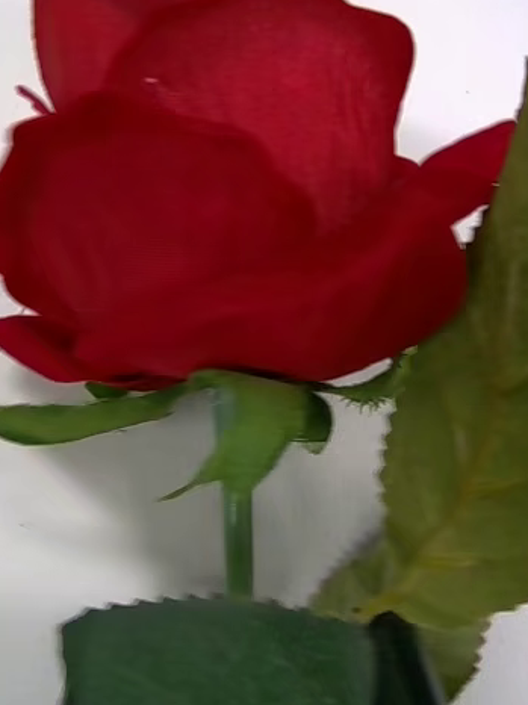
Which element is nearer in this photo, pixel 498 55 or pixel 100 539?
pixel 100 539

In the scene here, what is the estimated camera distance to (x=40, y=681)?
0.340 feet

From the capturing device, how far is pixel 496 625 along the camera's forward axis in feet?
0.39

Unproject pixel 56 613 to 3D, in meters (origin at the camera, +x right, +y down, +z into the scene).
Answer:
(-0.038, 0.048, 0.108)

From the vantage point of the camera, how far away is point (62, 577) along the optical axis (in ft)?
0.36

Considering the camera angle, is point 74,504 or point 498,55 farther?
point 498,55

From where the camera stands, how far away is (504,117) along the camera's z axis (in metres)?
0.17

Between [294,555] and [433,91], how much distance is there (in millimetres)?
130

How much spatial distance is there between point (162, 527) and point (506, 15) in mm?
180

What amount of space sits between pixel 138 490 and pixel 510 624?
0.08 meters

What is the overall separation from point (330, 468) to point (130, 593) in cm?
4.6

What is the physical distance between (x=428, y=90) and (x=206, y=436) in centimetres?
11.7

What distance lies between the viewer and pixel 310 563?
0.386 ft

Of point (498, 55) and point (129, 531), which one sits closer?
point (129, 531)

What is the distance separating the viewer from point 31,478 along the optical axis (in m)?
0.12

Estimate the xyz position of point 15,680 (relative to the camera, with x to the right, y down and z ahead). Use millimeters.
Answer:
(-43, 57, 103)

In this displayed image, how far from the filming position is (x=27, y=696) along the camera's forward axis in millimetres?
103

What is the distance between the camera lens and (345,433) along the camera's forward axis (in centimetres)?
12.8

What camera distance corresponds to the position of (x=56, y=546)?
11.2 cm

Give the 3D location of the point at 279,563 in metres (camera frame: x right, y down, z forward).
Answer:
(0.003, 0.041, 0.117)

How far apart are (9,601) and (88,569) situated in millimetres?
15
